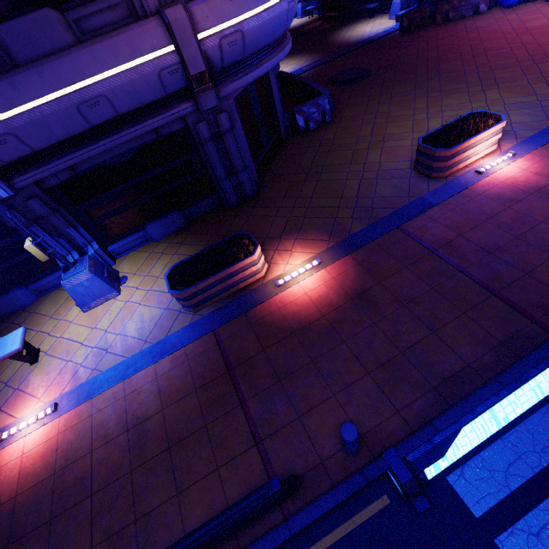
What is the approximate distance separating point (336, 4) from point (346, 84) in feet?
56.8

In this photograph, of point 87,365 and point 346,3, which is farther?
point 346,3

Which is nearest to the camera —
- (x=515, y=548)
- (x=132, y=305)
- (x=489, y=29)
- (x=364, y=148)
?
(x=515, y=548)

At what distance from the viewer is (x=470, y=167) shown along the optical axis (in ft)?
24.4

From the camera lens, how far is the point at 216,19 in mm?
5453

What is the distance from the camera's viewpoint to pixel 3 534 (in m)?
4.50

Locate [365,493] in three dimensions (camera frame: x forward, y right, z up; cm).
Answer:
(391, 130, -312)

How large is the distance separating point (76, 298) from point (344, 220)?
7316 millimetres

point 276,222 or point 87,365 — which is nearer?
point 87,365

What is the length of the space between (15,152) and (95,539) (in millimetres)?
6971

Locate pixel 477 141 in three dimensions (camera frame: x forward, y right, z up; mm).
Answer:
(7055, 5214, 3406)

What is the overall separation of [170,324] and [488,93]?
12935 mm

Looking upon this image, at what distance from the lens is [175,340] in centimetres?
612

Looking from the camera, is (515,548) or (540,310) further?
(540,310)

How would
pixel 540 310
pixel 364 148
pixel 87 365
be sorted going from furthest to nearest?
1. pixel 364 148
2. pixel 87 365
3. pixel 540 310

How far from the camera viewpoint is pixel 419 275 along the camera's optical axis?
5.71m

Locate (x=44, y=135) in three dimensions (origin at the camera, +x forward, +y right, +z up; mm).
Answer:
(5395, -4526, 2739)

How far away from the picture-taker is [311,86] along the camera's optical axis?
11.8 m

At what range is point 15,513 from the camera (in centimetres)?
466

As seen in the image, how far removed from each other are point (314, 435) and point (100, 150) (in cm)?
722

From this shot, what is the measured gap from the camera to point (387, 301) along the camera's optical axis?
5508mm

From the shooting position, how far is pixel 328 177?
8.73 metres

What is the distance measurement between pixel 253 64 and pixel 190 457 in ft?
28.1
